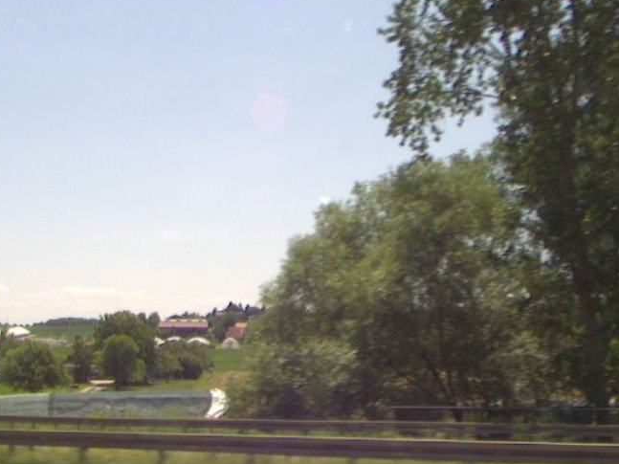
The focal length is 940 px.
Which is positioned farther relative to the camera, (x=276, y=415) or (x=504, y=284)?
(x=504, y=284)

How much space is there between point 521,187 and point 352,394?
16.7 m

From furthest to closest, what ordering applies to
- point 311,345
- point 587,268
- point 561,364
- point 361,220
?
point 361,220, point 561,364, point 587,268, point 311,345

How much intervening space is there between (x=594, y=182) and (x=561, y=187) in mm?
3957

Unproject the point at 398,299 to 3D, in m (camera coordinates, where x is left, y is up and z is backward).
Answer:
(-3.37, -2.53, -36.30)

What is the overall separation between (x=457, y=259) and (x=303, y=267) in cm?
616

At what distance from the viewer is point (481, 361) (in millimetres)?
37462

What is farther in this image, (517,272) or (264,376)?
(517,272)

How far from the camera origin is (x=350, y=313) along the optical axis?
121ft

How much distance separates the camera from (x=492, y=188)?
43.4m

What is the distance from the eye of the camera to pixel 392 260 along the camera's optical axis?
3733 centimetres

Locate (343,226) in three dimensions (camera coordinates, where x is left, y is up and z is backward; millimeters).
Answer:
(-1538, 172, -43847)

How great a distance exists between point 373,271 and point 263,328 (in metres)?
5.30

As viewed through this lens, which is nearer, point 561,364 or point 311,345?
point 311,345

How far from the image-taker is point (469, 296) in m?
37.6

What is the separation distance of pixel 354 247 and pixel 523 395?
10390 millimetres

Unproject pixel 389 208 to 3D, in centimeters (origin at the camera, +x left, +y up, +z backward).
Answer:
(-364, 98, -4384)

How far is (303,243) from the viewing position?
3893 cm

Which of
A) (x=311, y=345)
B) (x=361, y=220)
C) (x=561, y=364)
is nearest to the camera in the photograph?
(x=311, y=345)

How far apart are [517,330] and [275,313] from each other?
1150cm

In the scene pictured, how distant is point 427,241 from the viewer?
3784 cm

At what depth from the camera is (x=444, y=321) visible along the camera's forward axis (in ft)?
135

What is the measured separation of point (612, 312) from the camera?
38.8 metres
